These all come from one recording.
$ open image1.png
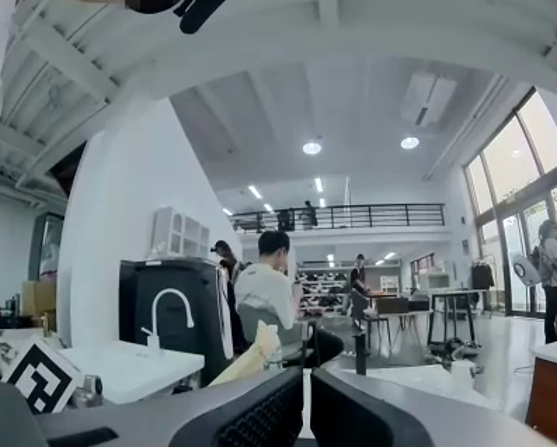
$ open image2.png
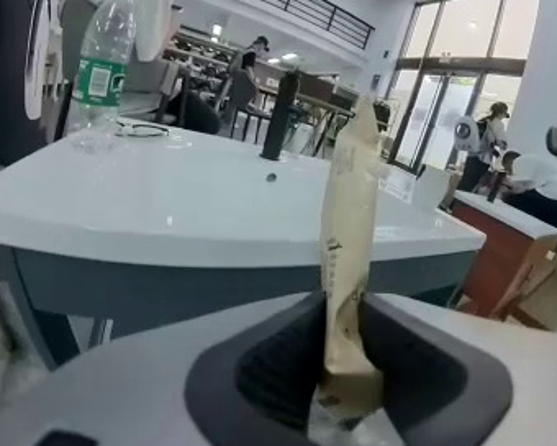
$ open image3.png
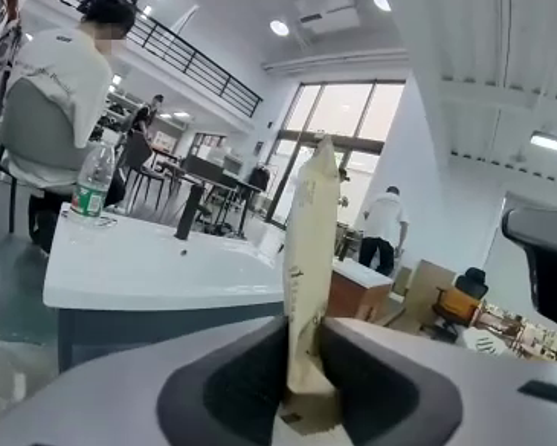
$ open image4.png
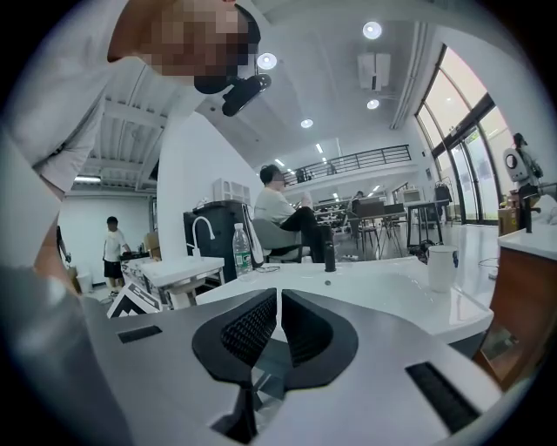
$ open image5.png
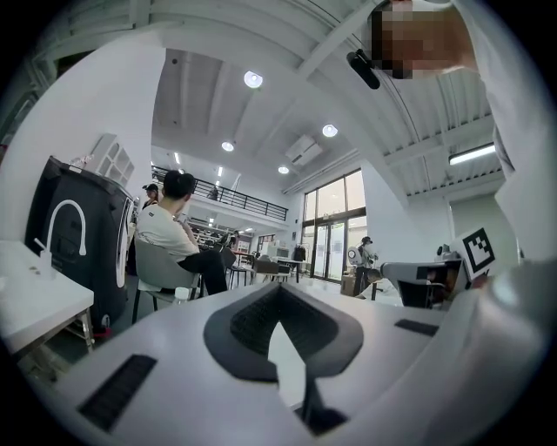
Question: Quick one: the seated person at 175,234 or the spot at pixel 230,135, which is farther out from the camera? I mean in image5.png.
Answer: The spot at pixel 230,135 is farther.

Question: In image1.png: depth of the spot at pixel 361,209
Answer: I'd say 6.37 meters.

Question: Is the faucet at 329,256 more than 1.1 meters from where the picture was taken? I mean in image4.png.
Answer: No.

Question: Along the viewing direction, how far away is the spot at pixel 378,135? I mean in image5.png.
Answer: The camera is 1.46 meters from the spot at pixel 378,135.

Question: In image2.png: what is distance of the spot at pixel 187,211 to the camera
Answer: Its depth is about 0.24 meters.

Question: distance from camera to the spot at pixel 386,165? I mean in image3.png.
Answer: 4.05 meters, roughly.

